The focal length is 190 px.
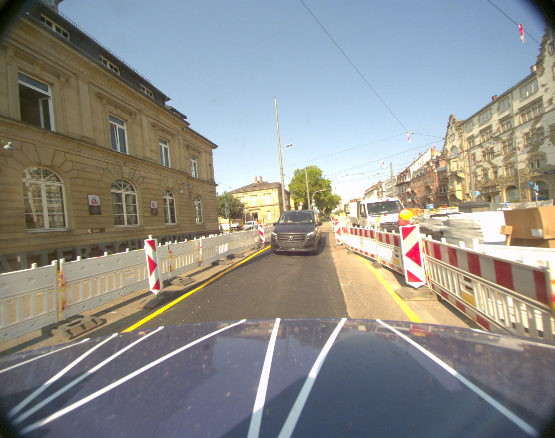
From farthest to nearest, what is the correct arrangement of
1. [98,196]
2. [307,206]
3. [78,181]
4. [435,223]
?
[307,206], [98,196], [78,181], [435,223]

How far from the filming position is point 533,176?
2796 cm

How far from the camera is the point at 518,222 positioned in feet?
9.36

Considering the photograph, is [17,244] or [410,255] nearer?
[410,255]

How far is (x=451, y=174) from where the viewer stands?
146 feet

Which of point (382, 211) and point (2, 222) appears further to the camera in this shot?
point (382, 211)

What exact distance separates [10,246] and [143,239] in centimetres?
531

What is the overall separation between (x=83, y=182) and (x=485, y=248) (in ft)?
48.3

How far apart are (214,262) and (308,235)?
12.4 ft

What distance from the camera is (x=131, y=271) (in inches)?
166

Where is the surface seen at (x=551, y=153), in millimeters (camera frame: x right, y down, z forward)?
(35917, -8927, 25665)

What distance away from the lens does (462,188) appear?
139 feet

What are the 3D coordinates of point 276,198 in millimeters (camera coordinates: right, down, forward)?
(-387, -5590, 47305)

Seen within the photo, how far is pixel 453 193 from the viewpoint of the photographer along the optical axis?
44.1 meters

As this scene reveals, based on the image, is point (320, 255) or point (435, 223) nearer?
point (435, 223)

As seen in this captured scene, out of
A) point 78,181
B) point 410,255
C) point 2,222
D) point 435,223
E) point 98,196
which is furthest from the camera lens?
point 98,196

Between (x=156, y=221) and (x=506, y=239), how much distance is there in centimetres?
1552

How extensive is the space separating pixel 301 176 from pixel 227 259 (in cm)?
5243

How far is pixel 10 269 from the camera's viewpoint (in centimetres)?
690

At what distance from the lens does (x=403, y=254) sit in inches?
140

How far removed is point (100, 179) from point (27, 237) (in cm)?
382

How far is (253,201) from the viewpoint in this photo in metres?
49.6

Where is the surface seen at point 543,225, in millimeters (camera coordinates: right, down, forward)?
(3468, 61, 2549)
